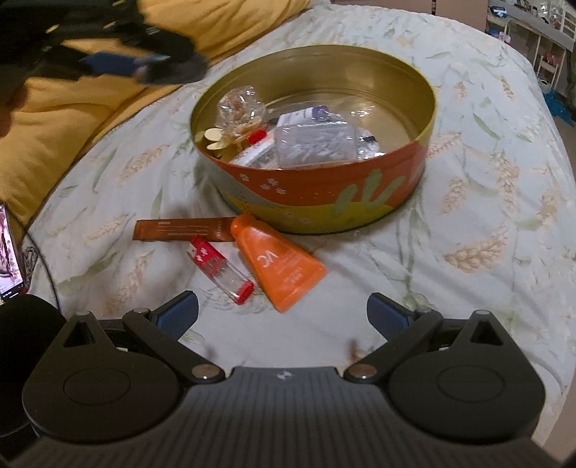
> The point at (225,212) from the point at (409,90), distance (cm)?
26.1 centimetres.
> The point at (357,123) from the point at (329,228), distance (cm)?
16.2 centimetres.
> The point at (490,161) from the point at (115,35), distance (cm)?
36.9 centimetres.
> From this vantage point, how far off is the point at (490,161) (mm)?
242 millimetres.
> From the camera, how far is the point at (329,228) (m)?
0.239 metres.
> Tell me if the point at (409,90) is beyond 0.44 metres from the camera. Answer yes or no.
No.
